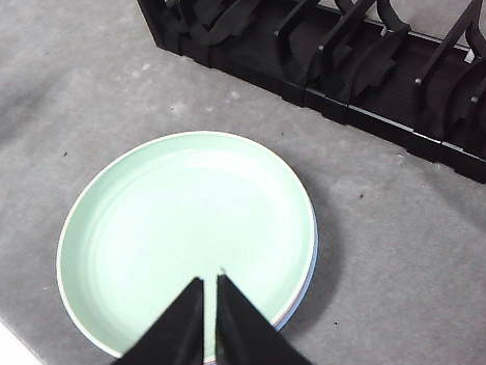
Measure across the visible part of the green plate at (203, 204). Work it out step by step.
Real span ≈ 20.6 cm
Edges: (62, 230), (314, 262)
Apparent span = √((314 − 62)² + (262 − 230)²) = 254 px
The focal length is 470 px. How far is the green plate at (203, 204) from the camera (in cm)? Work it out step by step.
Depth = focal length × real span / apparent span = 470 × 20.6 / 254 = 38.1 cm
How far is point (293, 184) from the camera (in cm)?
37.7
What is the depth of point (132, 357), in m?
0.08
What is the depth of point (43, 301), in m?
0.41
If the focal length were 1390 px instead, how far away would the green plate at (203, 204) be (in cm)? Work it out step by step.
Depth = focal length × real span / apparent span = 1390 × 20.6 / 254 = 112.7 cm
